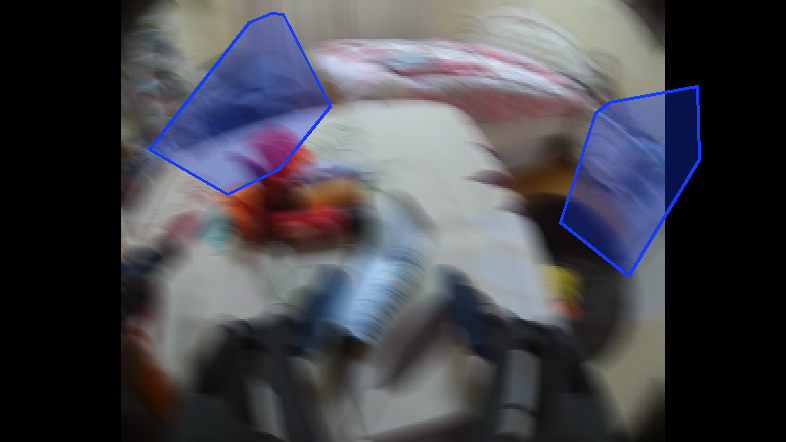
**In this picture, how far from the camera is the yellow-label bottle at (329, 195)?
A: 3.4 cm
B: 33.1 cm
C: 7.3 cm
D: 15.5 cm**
D

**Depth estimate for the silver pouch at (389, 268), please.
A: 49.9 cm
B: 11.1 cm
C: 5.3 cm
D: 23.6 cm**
B

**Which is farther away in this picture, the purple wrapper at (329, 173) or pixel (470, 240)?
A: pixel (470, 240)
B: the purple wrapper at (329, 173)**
B

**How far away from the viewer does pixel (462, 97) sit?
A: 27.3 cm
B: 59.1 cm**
B

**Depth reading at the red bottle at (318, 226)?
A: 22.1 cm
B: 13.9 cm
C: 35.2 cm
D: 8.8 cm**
B

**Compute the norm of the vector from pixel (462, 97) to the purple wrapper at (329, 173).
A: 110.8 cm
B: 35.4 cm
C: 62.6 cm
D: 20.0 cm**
C

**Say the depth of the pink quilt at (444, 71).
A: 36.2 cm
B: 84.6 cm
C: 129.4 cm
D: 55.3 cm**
D

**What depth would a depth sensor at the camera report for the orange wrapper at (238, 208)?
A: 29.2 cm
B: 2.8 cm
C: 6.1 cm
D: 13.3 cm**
D

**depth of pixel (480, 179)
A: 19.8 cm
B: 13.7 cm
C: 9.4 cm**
A

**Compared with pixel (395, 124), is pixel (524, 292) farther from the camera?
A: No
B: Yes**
A

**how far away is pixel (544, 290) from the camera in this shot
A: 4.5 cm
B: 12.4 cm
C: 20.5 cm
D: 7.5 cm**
B

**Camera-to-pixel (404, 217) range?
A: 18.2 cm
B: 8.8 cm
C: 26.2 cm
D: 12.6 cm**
D

